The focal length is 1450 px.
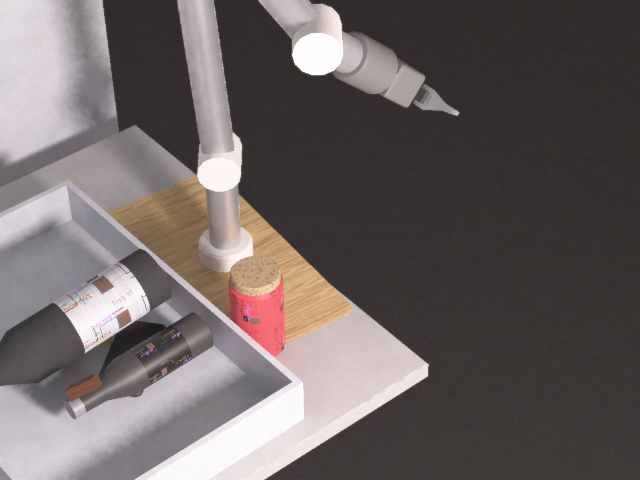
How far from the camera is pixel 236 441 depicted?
6.541 feet

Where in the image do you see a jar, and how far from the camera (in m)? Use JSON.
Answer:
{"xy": [258, 301], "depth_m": 2.076}

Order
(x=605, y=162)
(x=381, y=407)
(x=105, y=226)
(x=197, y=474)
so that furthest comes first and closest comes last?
(x=605, y=162), (x=381, y=407), (x=105, y=226), (x=197, y=474)

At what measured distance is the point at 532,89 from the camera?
422.2 centimetres

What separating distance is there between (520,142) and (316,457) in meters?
1.26

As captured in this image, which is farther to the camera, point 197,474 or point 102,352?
point 102,352

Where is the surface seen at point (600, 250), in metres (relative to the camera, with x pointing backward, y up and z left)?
(-3.687, -0.027, -0.712)

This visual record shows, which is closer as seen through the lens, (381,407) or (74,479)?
(74,479)

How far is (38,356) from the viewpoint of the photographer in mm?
2060

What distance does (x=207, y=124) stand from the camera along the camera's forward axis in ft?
7.02

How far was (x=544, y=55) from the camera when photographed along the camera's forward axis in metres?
4.35

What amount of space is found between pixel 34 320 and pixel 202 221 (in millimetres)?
416

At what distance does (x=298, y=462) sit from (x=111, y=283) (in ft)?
3.82

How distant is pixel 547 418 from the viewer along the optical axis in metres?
3.26

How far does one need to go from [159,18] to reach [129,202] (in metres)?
2.18

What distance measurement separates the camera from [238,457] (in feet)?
6.62

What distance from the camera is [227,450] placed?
6.530 feet

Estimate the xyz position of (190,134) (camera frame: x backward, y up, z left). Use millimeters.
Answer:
(-4077, 296, 363)
